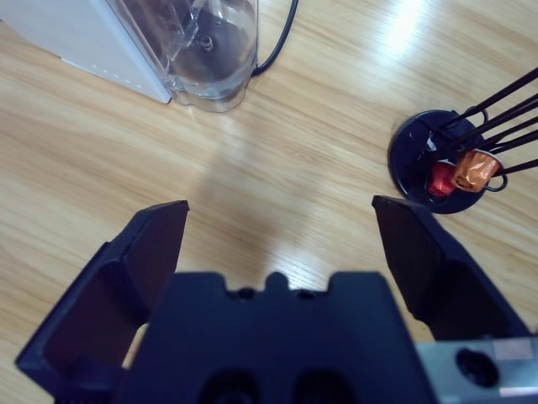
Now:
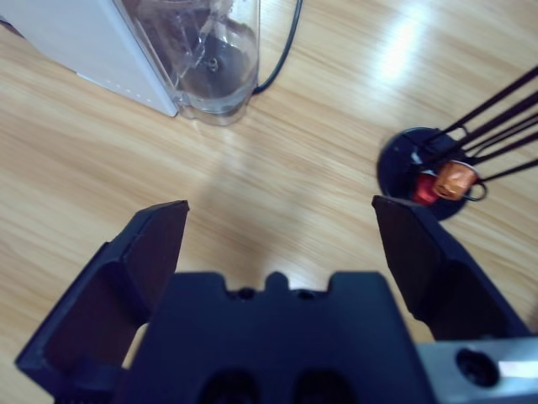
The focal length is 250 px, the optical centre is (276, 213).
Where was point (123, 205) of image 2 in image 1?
[116, 201]
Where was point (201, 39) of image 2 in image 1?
[193, 16]
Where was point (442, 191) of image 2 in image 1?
[461, 182]
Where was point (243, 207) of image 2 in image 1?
[245, 201]
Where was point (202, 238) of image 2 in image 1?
[202, 235]
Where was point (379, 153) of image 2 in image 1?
[391, 140]
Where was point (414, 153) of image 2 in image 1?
[429, 139]
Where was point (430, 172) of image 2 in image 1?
[448, 161]
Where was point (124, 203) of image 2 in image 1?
[118, 199]
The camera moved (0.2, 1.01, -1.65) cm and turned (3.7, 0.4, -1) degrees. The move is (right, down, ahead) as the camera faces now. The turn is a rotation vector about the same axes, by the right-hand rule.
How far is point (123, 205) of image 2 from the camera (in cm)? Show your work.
Same point in image 1: (116, 201)
Lens distortion: small
With the camera's turn undone = (116, 201) rotated by (-3.7, -0.4, 1) degrees = (114, 214)
Disparity in x = 114 − 123 = -9 px, too small to triangulate
Estimated depth ≈ 26.3 cm
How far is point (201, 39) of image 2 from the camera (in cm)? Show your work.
Same point in image 1: (193, 16)
Lens distortion: small
With the camera's turn undone = (193, 16) rotated by (-3.7, -0.4, 1) degrees = (198, 39)
Disparity in x = 198 − 201 = -3 px, too small to triangulate
Estimated depth ≈ 16.8 cm
